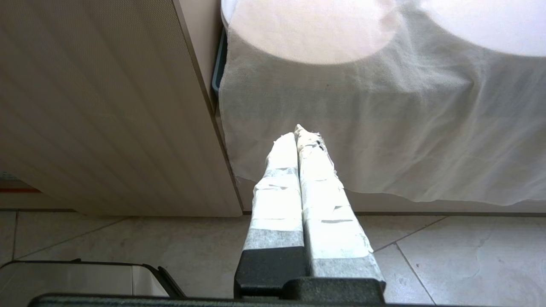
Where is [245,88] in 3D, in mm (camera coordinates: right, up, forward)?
(-34, 82, 331)

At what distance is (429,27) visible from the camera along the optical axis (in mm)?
344

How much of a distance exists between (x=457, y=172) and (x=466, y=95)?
17.8cm

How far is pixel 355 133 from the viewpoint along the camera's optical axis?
1.236 feet

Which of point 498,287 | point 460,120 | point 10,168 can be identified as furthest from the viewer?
point 498,287

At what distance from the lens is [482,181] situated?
0.49 metres

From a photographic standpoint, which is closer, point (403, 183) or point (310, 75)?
point (310, 75)

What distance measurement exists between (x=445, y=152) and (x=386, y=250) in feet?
1.12

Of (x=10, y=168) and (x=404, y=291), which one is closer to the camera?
(x=10, y=168)

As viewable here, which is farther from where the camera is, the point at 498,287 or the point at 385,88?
the point at 498,287

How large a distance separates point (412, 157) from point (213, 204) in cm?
40.4

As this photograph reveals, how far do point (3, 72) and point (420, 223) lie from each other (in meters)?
0.81

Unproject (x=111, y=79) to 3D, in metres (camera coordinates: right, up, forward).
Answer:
(-0.172, 0.081, 0.288)

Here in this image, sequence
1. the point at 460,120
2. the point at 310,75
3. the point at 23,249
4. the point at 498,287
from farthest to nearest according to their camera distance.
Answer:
the point at 23,249 > the point at 498,287 > the point at 460,120 > the point at 310,75

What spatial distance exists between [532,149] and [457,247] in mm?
348

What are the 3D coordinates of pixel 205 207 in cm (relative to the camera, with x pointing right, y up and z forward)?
(-15.4, -11.9, 62.2)

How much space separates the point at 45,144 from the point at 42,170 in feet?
0.37

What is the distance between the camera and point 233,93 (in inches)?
13.22

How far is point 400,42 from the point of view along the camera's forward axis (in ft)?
1.11

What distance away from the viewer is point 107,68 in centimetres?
27.4

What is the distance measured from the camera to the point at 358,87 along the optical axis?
0.32 meters

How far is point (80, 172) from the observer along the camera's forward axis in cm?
48.3

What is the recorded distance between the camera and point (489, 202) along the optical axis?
0.55 meters
